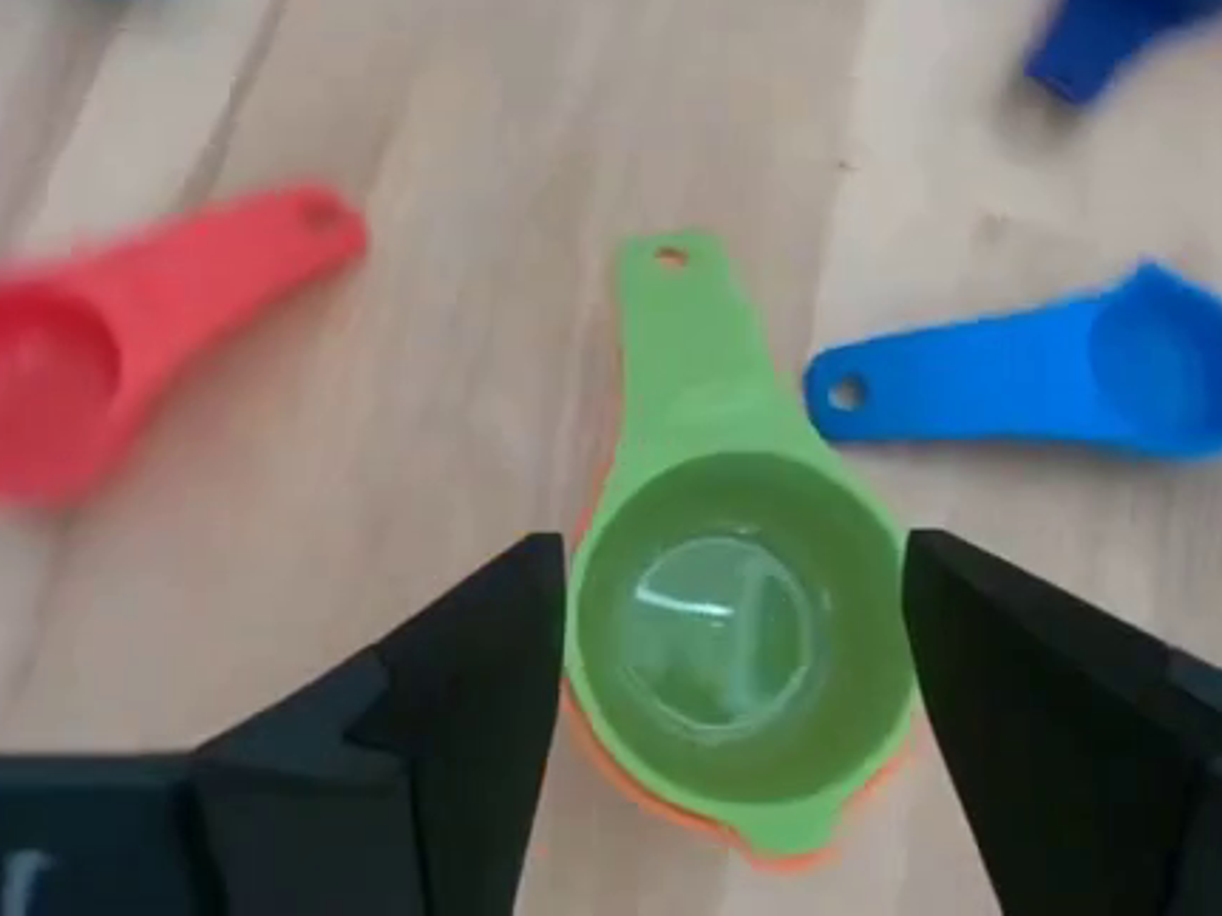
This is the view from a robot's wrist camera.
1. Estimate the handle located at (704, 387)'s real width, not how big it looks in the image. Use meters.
0.03 m
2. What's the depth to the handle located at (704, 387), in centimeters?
21 cm
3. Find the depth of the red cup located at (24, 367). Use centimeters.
24 cm
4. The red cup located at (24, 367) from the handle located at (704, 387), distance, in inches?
7 in
